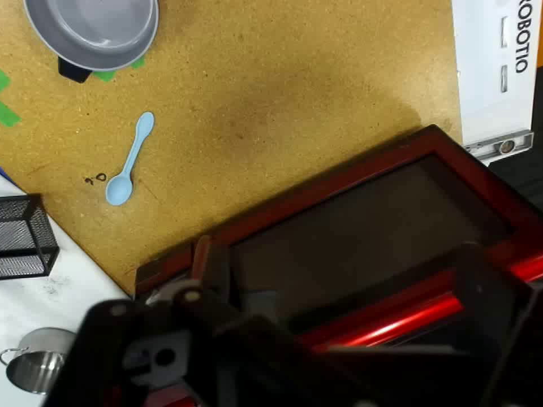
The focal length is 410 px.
**Tell me how far into the scene the surface at 425,186 sits, measured from the camera. In cm, please.**
About 50.7 centimetres.

**Let me know the depth of the surface at 293,218. In cm, please.**
About 56.9 centimetres.

**What's the camera depth reading for the surface at 245,153? In cm, please.**
About 58.0 centimetres.

**Camera distance of the surface at 20,79? In cm, please.**
About 47.4 centimetres.

**Along the viewing direction, how far away is the surface at 262,249? In cm, please.**
About 54.6 centimetres.

